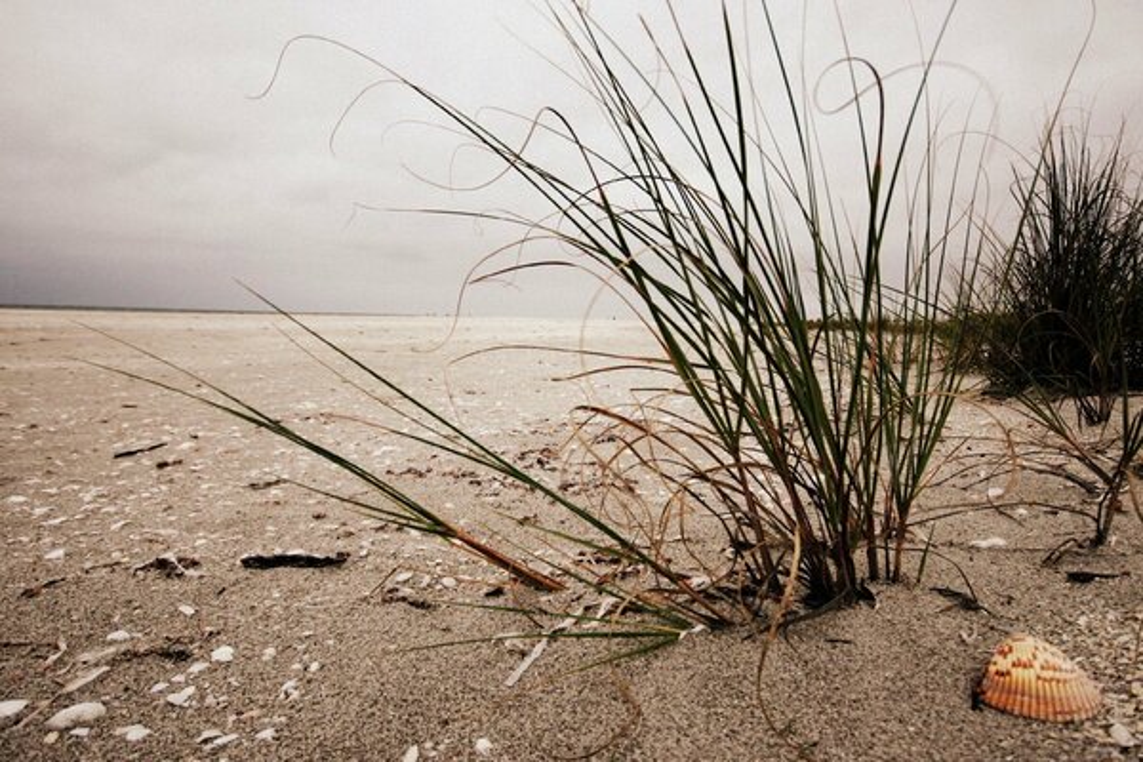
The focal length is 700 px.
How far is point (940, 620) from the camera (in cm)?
51.2
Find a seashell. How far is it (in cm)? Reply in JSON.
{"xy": [1037, 682], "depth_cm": 40.7}
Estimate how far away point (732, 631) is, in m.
0.520
